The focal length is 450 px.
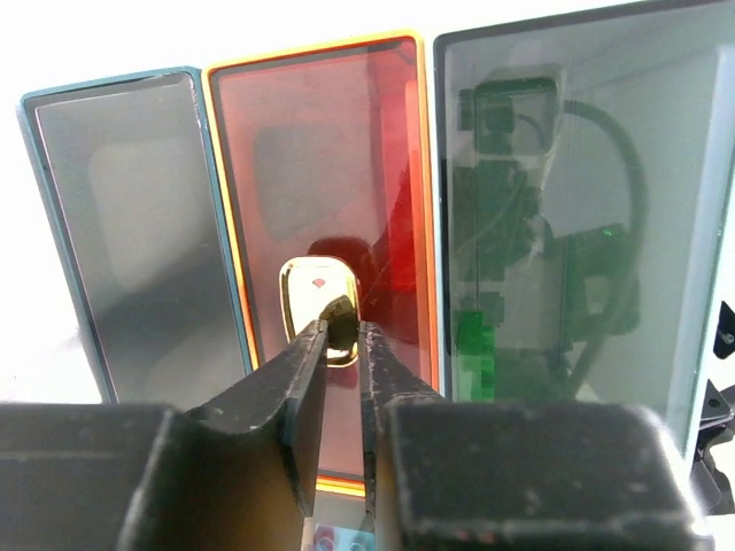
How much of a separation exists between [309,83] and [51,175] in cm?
11.5

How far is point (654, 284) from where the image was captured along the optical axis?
13.0cm

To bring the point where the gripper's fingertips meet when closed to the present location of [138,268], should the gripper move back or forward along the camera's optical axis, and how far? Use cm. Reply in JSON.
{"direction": "forward", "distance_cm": 3.1}

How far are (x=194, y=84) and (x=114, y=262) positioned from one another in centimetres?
8.2

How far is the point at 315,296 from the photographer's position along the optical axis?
155mm

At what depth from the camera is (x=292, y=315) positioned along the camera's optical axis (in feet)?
0.521

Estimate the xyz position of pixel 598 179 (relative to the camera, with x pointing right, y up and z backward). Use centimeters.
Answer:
(6.7, 2.8, -12.4)

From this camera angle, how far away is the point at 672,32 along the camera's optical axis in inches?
4.27

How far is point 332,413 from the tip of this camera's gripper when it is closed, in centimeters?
4.3

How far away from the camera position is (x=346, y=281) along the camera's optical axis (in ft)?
0.494

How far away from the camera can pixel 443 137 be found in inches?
5.16

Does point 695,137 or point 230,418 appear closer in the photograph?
point 230,418

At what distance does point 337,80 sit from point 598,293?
10.1 centimetres

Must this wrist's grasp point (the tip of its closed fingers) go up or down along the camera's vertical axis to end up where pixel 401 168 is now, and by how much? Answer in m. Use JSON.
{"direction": "up", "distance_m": 0.051}

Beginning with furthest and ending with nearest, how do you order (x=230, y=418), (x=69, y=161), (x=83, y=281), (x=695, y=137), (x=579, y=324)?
(x=83, y=281) > (x=69, y=161) > (x=579, y=324) > (x=695, y=137) > (x=230, y=418)

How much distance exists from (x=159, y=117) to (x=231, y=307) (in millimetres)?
72

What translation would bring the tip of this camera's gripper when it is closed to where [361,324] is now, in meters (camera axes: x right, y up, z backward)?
(0.006, 0.002, -0.004)

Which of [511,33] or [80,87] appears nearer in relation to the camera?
[511,33]

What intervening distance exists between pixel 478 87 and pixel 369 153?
0.036 metres

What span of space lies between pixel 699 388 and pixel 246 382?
136 millimetres

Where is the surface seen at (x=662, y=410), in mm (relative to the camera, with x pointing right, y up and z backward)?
(97, -42, -143)

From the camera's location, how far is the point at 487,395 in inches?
6.16

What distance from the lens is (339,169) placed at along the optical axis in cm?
14.3

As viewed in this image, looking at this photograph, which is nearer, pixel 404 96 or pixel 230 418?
pixel 230 418

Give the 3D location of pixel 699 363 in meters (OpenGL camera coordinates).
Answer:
(0.103, -0.025, -0.135)

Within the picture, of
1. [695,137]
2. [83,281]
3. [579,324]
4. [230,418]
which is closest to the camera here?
[230,418]

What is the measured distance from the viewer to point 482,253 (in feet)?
0.459
